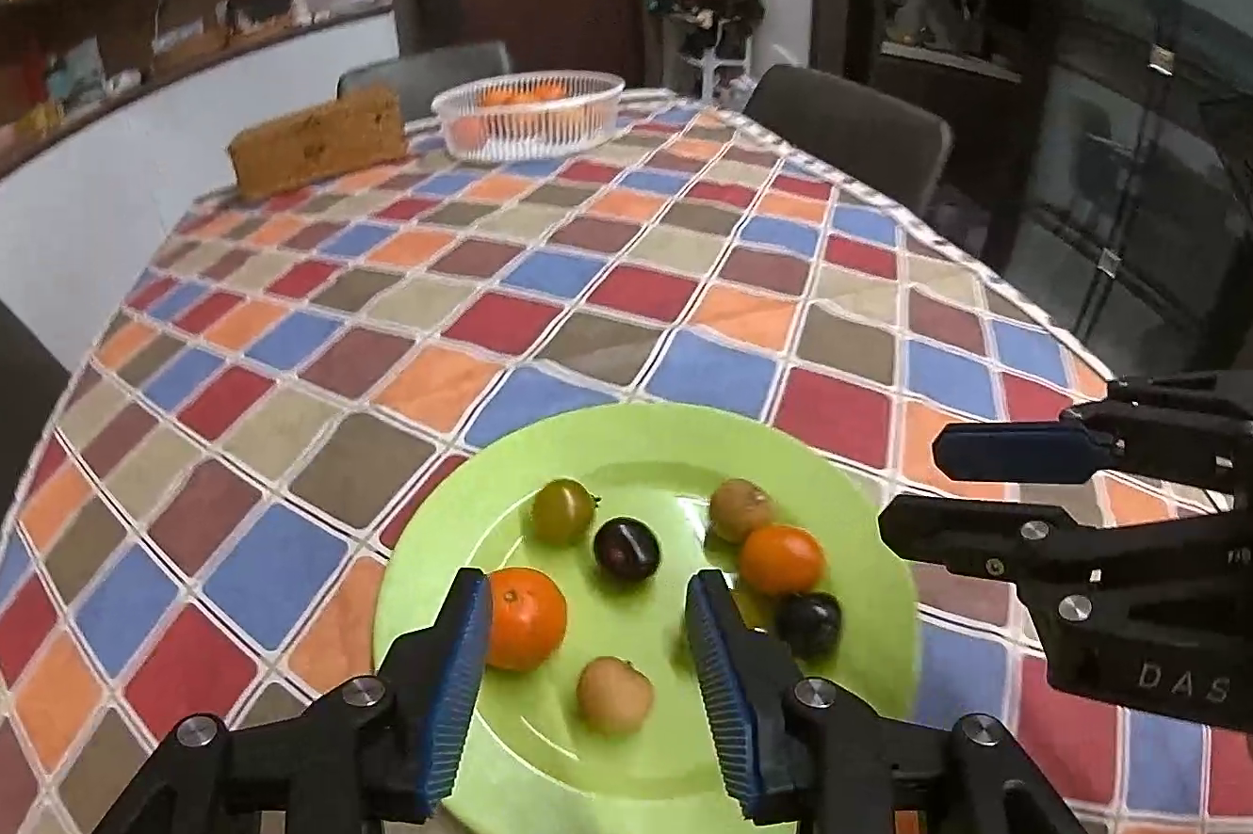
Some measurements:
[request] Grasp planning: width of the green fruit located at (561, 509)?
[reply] 30 millimetres
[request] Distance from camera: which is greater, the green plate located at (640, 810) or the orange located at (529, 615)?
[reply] the orange
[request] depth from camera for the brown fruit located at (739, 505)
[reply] 238 millimetres
